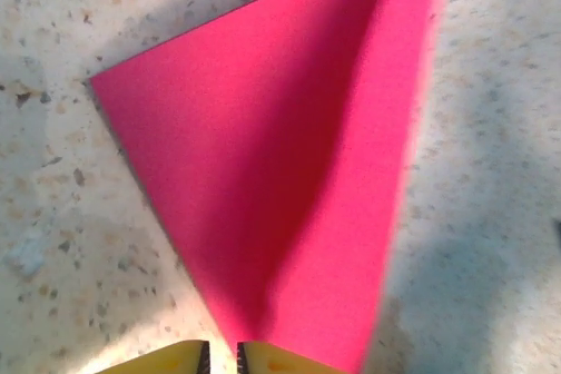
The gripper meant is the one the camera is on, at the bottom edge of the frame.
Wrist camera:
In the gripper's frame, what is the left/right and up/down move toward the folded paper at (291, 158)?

To center the folded paper at (291, 158) on the tool axis, the gripper moves 16 mm to the right and 33 mm up.

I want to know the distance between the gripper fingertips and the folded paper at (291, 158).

The folded paper at (291, 158) sits 51 mm from the gripper's fingertips.

